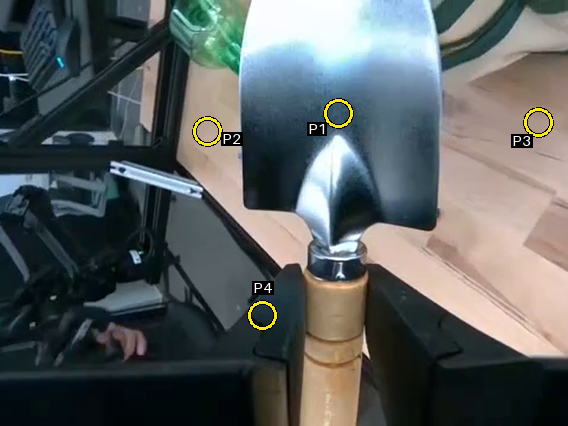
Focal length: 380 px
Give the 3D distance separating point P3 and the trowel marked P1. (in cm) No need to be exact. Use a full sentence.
Point P3 and the trowel marked P1 sit about 23 centimeters from each other.

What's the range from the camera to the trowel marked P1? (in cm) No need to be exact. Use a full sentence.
The camera is separated from the trowel marked P1 by 9 centimeters.

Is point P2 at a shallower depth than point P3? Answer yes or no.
No.

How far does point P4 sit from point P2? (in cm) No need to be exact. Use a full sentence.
The distance from point P2 to point P4 is 56 centimeters.

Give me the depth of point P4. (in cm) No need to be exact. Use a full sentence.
The distance from the camera to point P4 is 7 centimeters.

